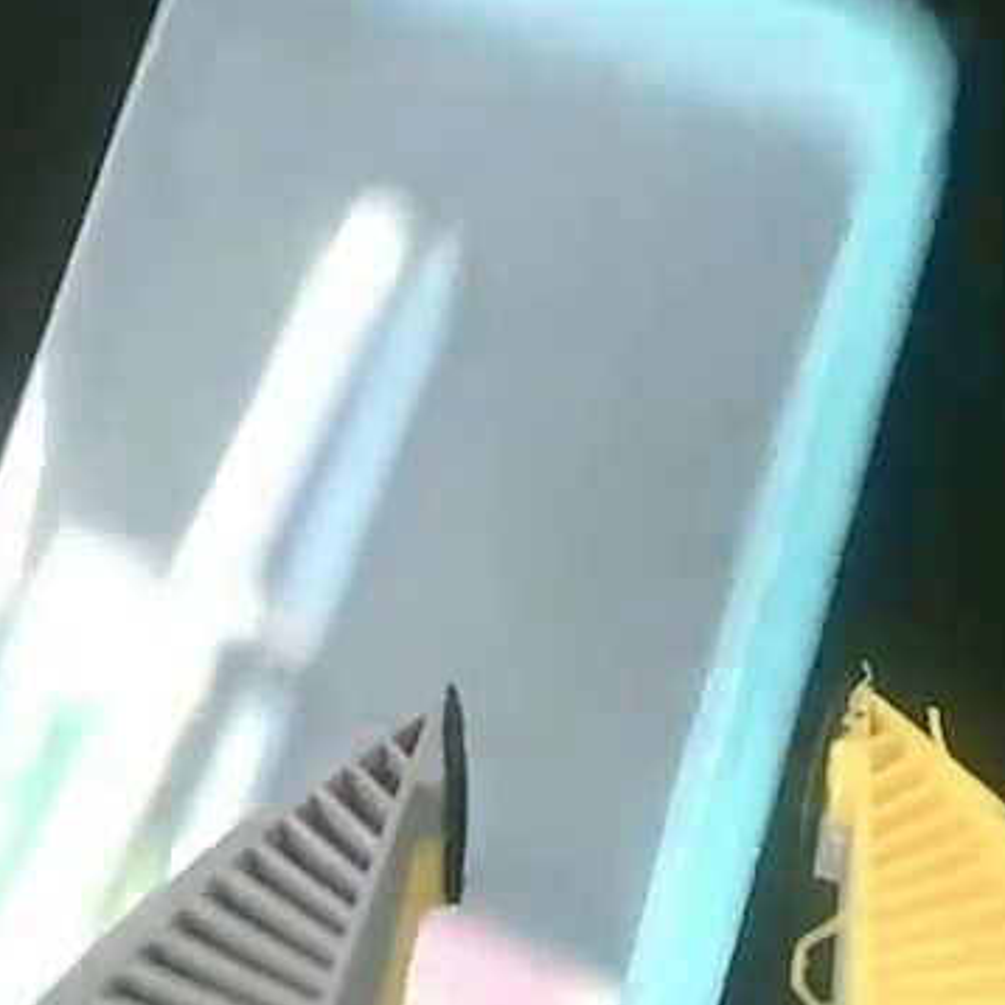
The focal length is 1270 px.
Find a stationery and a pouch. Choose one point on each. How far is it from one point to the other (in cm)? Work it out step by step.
Stationery: pixel (298, 442), depth ≈ 22.9 cm
Pouch: pixel (843, 442), depth ≈ 22.6 cm
Offset in the image plane ≈ 9.7 cm
Depth offset = 22.9 - 22.6 = 0.3 cm
Straight-line distance = √(offset in the image plane² + depth offset²) = √(9.7² + 0.3²) = 9.7 cm
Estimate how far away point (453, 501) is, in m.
0.23
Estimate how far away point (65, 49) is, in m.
0.25
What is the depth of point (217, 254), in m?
0.24
